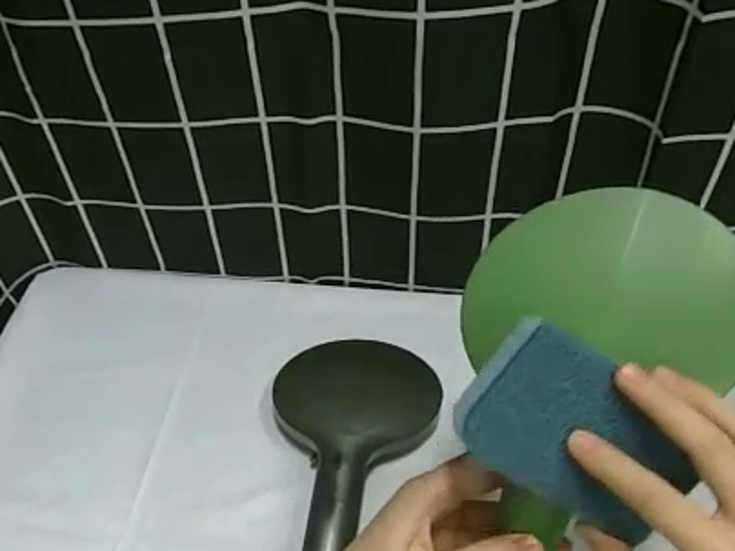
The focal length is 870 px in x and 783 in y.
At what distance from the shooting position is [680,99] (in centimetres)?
55.0

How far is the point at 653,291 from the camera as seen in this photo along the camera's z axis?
0.41 m

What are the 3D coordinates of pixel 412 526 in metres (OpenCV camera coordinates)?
(0.022, 0.132, 0.404)

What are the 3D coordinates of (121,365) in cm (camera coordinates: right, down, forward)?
(-18.6, 7.4, 63.9)

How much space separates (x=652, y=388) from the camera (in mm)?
364

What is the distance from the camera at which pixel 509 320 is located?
419mm

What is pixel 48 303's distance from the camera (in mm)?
686

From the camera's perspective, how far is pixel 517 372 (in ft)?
1.22

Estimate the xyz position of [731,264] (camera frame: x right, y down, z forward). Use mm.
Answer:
(158, -3, 407)

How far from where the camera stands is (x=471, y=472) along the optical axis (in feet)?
1.40

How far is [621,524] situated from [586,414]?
0.06 metres

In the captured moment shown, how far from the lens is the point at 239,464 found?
58.3 centimetres

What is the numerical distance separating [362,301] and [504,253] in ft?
0.97

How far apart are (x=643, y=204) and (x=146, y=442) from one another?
0.37m

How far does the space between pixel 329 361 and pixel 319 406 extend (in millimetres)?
64

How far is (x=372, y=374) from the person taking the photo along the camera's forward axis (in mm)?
648
